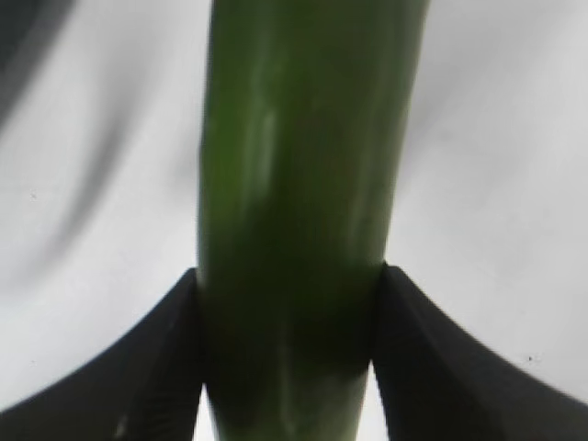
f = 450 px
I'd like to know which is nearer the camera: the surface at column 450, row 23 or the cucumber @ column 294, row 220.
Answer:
It's the cucumber @ column 294, row 220.
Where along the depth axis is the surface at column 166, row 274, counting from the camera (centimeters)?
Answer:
Estimated at 20.3 cm.
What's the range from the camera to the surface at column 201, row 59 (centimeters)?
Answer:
18.4 cm or so.
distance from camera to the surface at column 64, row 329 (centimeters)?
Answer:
21.0 cm from the camera.
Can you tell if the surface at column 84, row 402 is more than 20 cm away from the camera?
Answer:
No.
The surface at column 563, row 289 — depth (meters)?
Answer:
The surface at column 563, row 289 sits about 0.205 m away.
